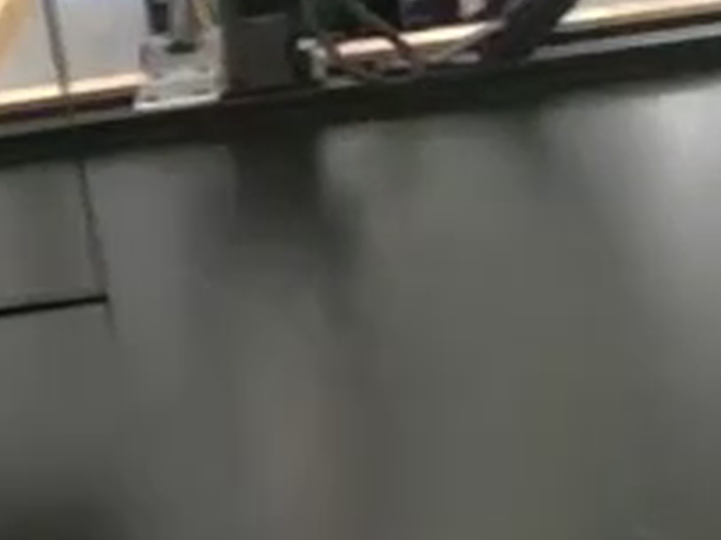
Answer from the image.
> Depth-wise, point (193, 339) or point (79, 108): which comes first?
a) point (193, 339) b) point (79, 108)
a
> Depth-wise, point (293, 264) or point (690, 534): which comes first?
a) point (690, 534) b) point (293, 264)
a
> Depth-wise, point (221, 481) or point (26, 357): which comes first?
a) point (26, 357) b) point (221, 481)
b
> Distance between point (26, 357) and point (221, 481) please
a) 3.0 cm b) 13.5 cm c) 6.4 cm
b
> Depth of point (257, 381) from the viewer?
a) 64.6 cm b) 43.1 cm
b
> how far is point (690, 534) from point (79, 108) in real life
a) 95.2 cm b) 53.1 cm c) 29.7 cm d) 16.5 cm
b
